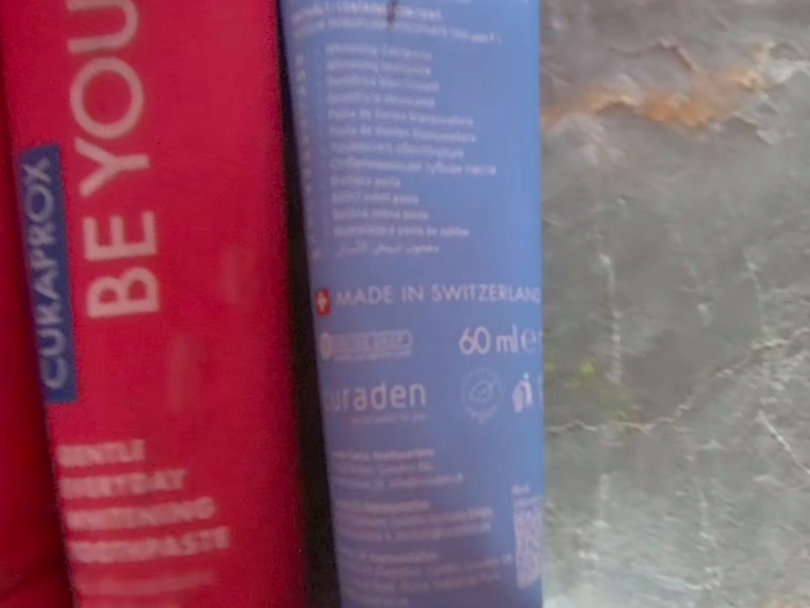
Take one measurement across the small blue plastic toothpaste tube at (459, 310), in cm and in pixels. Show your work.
Physical size ~ 3.3 cm
Edges: (314, 312), (540, 310)
Size in pixels = sqrt((540 - 314)**2 + (312 - 310)**2) = 226 px
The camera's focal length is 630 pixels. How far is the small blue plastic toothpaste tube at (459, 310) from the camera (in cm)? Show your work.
Depth = focal length * physical size / size in pixels = 630 * 3.3 / 226 = 9.2 cm
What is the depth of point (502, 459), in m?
0.090
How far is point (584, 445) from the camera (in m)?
0.117
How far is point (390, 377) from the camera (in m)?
0.087
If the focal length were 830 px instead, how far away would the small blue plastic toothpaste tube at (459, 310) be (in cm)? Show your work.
Depth = focal length * physical size / size in pixels = 830 * 3.3 / 226 = 12.1 cm
